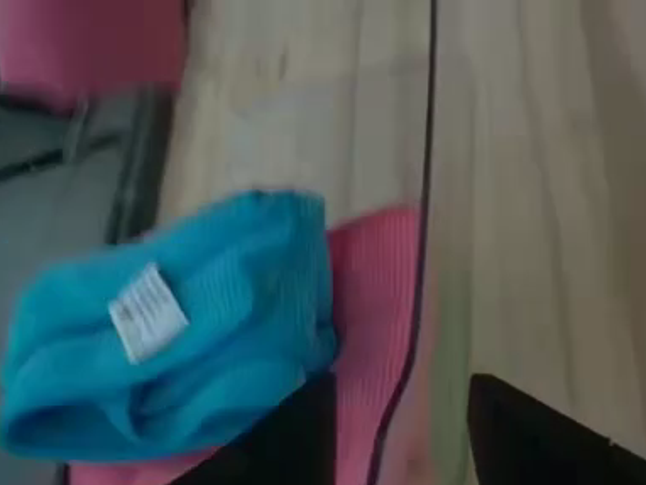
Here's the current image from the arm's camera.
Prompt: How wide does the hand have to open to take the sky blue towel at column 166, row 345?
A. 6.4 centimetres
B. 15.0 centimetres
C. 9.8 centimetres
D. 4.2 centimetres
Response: A

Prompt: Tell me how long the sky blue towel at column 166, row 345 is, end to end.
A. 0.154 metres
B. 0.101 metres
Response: B

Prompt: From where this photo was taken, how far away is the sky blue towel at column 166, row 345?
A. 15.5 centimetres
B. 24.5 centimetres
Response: A

